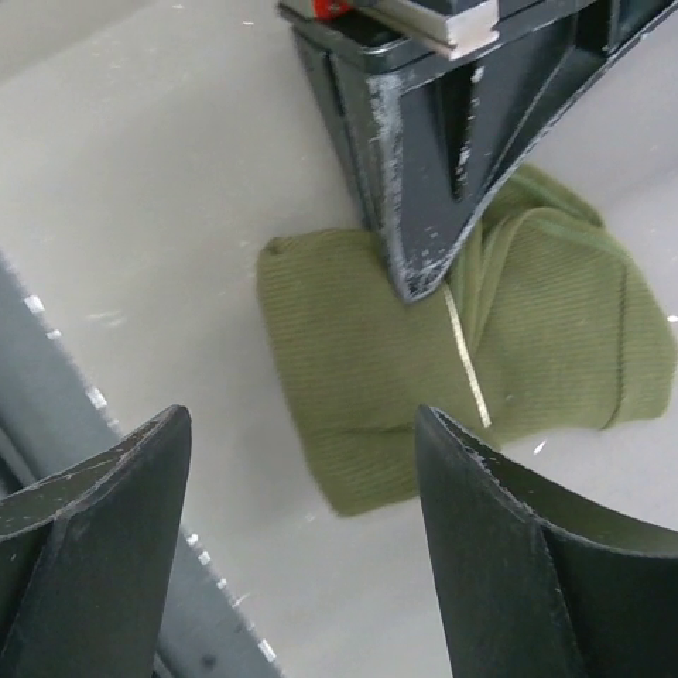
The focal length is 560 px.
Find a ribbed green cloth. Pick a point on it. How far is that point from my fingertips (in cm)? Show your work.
Where the fingertips would meet: pixel (302, 419), depth ≈ 14.9 cm
Ribbed green cloth: pixel (568, 339), depth ≈ 18.9 cm
Ahead = object depth − fingertip depth = 18.9 − 14.9 = 4.0 cm
Right of the fingertips ≈ 9.0 cm
Down from the fingertips ≈ -2.2 cm
Straight-line distance = √(ahead² + right² + down²) = √(4.0² + 9.0² + (-2.2)²) = 10.1 cm
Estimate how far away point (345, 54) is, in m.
0.11
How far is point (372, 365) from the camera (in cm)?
17.7
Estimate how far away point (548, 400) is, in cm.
19.0
